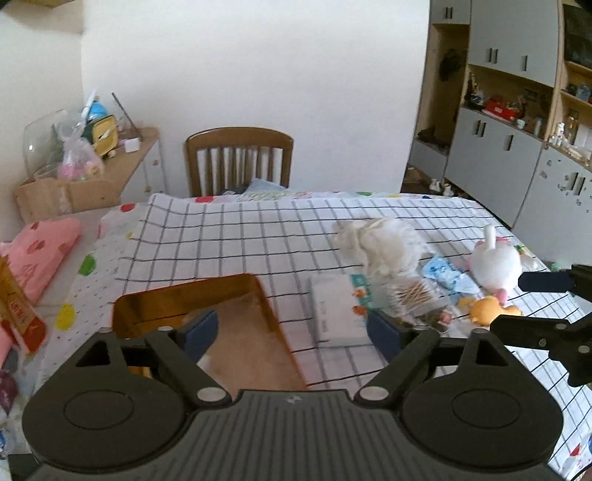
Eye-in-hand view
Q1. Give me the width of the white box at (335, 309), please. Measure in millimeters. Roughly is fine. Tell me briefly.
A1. 69 millimeters or so.

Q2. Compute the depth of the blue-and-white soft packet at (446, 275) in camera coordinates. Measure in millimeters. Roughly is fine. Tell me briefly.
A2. Somewhere near 421 millimeters.

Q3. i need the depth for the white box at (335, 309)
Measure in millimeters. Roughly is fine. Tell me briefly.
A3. 344 millimeters.

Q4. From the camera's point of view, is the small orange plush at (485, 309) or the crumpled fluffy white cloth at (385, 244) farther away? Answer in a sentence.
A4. The crumpled fluffy white cloth is deeper.

